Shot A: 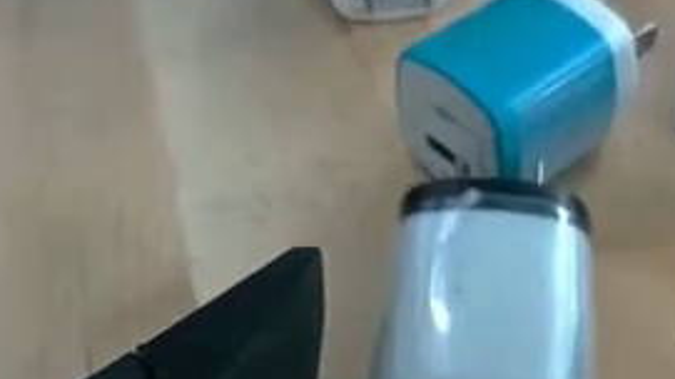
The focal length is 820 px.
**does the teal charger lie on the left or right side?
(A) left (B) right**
(B) right

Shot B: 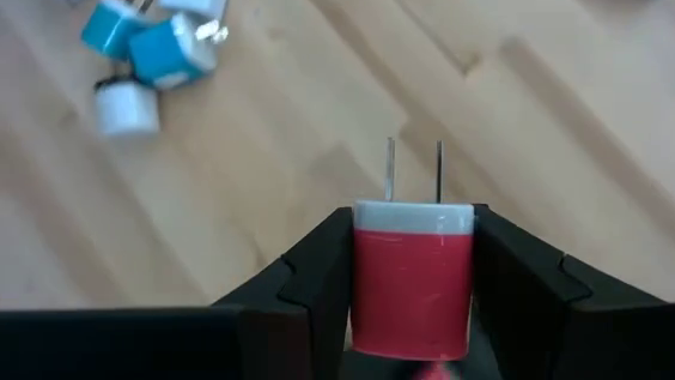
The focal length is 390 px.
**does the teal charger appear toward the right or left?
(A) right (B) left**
(B) left

